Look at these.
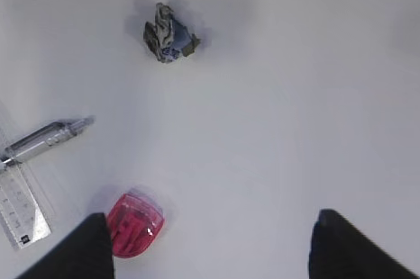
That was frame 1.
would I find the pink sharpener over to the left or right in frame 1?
left
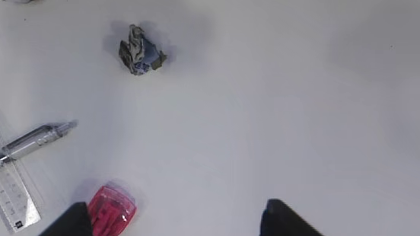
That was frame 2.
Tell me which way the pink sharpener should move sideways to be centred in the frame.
right
